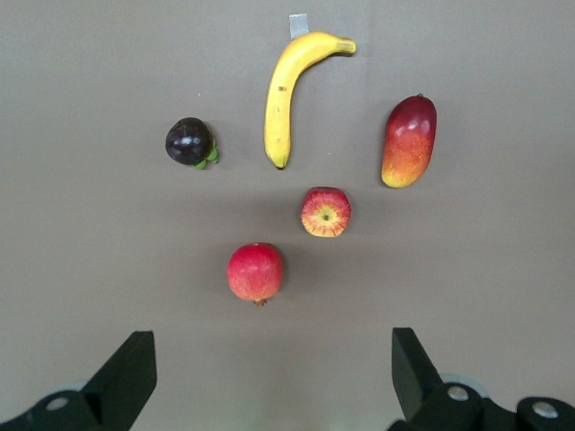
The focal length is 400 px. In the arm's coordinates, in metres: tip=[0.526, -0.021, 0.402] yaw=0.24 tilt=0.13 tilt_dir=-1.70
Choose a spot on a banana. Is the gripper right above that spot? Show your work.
Banana: at (311, 48)
Going straight down, the gripper lands at: (307, 171)
Offset right in the image ~ 0.009 m
Offset up in the image ~ 0.163 m
Image right, in the arm's axes = (cos(yaw), sin(yaw)) = (cos(0.24), sin(0.24)) = (0.971, 0.238)
Image up, in the arm's axes = (-sin(yaw), cos(yaw)) = (-0.238, 0.971)
Move = offset right * image right + offset up * image up = 0.009 * (0.971, 0.238) + 0.163 * (-0.238, 0.971) = (-0.030, 0.160) m
Target = tip + move = (0.526, -0.021) + (-0.030, 0.160) = (0.496, 0.139) m
Distance to move = sqrt((-0.030)**2 + 0.160**2) = 0.163 m
Lined up (within 0.02 m)? 0.163 >= 0.02, so no
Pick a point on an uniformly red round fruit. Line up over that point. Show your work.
Uniformly red round fruit: at (255, 264)
Going straight down, the gripper lands at: (307, 171)
Offset right in the image ~ -0.069 m
Offset up in the image ~ -0.112 m
Image right, in the arm's axes = (cos(yaw), sin(yaw)) = (cos(0.24), sin(0.24)) = (0.971, 0.238)
Image up, in the arm's axes = (-sin(yaw), cos(yaw)) = (-0.238, 0.971)
Move = offset right * image right + offset up * image up = -0.069 * (0.971, 0.238) + (-0.112) * (-0.238, 0.971) = (-0.040, -0.125) m
Target = tip + move = (0.526, -0.021) + (-0.040, -0.125) = (0.486, -0.146) m
Distance to move = sqrt((-0.040)**2 + (-0.125)**2) = 0.131 m
Lined up to begin with (within 0.02 m)? 0.131 >= 0.02, so no
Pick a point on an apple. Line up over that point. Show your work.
Apple: at (326, 208)
Going straight down, the gripper lands at: (307, 171)
Offset right in the image ~ 0.026 m
Offset up in the image ~ -0.038 m
Image right, in the arm's axes = (cos(yaw), sin(yaw)) = (cos(0.24), sin(0.24)) = (0.971, 0.238)
Image up, in the arm's axes = (-sin(yaw), cos(yaw)) = (-0.238, 0.971)
Move = offset right * image right + offset up * image up = 0.026 * (0.971, 0.238) + (-0.038) * (-0.238, 0.971) = (0.034, -0.031) m
Target = tip + move = (0.526, -0.021) + (0.034, -0.031) = (0.560, -0.052) m
Distance to move = sqrt(0.034**2 + (-0.031)**2) = 0.046 m
Lined up to begin with (within 0.02 m)? 0.046 >= 0.02, so no
